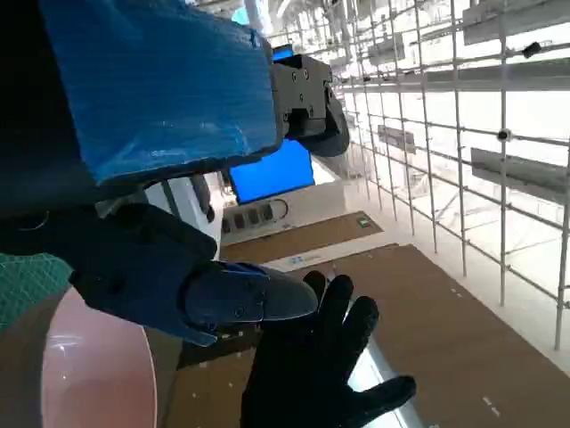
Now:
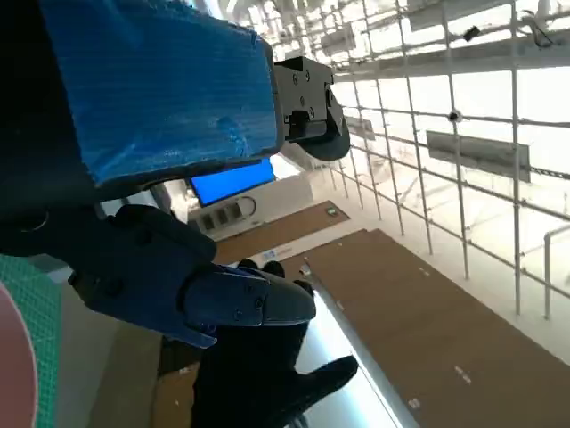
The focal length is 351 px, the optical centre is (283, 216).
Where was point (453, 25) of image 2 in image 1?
[512, 40]
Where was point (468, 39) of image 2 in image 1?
[527, 56]
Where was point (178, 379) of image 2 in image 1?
[196, 372]
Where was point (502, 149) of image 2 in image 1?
[554, 173]
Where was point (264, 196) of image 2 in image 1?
[296, 201]
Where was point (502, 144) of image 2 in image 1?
[554, 168]
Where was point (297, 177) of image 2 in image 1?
[331, 185]
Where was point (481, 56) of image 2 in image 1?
[541, 74]
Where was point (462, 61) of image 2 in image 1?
[519, 78]
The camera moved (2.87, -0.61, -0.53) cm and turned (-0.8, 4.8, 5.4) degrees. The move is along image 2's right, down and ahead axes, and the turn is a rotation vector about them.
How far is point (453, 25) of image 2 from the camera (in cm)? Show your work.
Same point in image 1: (512, 40)
Lens distortion: small
Corrected for the turn = (512, 40) rotated by (0.8, -4.8, -5.4) degrees = (457, 24)
Parallax in x = 457 - 453 = 4 px, too small to triangulate
Depth by eye ~ 242.3 cm
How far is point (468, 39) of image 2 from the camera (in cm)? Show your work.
Same point in image 1: (527, 56)
Lens distortion: small
Corrected for the turn = (527, 56) rotated by (0.8, -4.8, -5.4) degrees = (472, 38)
Parallax in x = 472 - 468 = 4 px, too small to triangulate
Depth by eye ~ 234.7 cm
